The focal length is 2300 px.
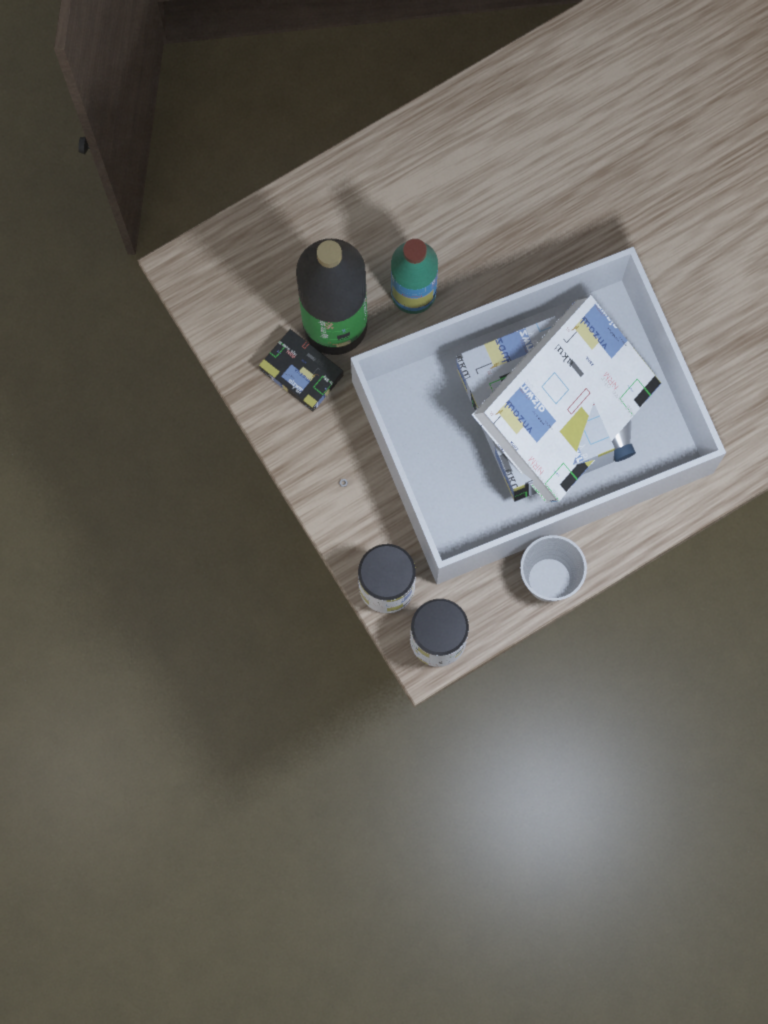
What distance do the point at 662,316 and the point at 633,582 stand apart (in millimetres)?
948

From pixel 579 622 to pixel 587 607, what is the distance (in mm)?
29

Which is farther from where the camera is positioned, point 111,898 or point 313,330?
point 111,898

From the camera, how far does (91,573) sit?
3.879m

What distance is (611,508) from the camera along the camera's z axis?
9.928 ft

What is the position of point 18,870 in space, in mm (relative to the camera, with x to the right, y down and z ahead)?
(-599, 588, 3779)

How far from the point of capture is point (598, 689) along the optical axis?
3.837 m

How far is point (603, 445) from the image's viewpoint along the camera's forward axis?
2.973m

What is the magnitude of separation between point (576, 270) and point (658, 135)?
291 millimetres

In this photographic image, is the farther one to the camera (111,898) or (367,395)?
(111,898)

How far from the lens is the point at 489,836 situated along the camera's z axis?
12.428 ft

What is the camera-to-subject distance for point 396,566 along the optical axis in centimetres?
294.8

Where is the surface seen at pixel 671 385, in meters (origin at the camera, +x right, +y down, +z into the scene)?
(0.385, -0.170, 3.089)

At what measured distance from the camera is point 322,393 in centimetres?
307.9

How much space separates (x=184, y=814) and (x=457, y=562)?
1041 millimetres

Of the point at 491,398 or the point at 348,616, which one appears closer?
the point at 491,398

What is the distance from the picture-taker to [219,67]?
406.1 cm
